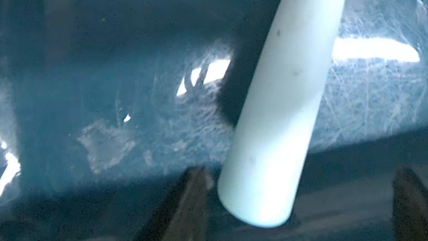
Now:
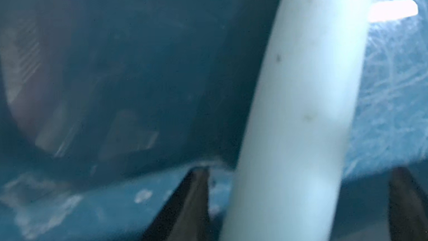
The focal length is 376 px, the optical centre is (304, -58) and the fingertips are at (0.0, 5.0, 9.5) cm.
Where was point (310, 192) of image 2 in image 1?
[293, 124]
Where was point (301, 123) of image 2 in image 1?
[291, 76]
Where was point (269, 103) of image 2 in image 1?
[270, 62]
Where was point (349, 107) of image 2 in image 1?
[325, 69]
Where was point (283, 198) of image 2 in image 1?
[274, 127]
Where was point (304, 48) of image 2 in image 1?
[296, 27]
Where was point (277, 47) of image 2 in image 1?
[278, 25]
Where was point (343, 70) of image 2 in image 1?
[323, 43]
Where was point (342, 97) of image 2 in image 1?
[320, 61]
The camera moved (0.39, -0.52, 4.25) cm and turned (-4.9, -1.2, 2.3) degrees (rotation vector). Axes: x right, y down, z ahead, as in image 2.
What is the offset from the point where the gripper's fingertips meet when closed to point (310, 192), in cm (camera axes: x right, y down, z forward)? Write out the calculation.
In image 1: (293, 124)
Lens distortion: small
With the camera's turn undone = (293, 124) rotated by (4.9, 1.2, -2.3) degrees = (308, 86)
Disparity in y = 86 - 192 = -106 px
Pixels from centre = 86 - (-58) = 144 px
Depth = (focal length × move down - pixels from centre × move ahead) / disparity = (376 × (-0.52) - 144 × 4.25) / (-106) = (-195.52 - 612) / (-106) = -807.52 / (-106) = 7.6 cm
Right of the camera ≈ 0.1 cm
Down from the camera ≈ 4.8 cm
Offset = (right, down, depth) - fingertips = (0.1, 4.8, 7.6) - (0.0, 5.0, 9.5) = (0.1, -0.2, -1.9) cm
Would closing now pinch that exact spot? maybe
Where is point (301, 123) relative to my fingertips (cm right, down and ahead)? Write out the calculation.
In image 1: (291, 76)
Lens distortion: small
With the camera's turn undone = (291, 76) rotated by (4.9, 1.2, -2.3) degrees = (304, 41)
Disparity in y = 41 - 123 = -82 px
Pixels from centre = 41 - (-58) = 99 px
Depth = (focal length × move down - pixels from centre × move ahead) / disparity = (376 × (-0.52) - 99 × 4.25) / (-82) = (-195.52 - 420.75) / (-82) = -616.27 / (-82) = 7.5 cm
Right of the camera ≈ -0.1 cm
Down from the camera ≈ 3.4 cm
Offset = (right, down, depth) - fingertips = (-0.1, 3.4, 7.5) - (0.0, 5.0, 9.5) = (-0.1, -1.6, -2.0) cm
Would closing now pinch that exact spot? no
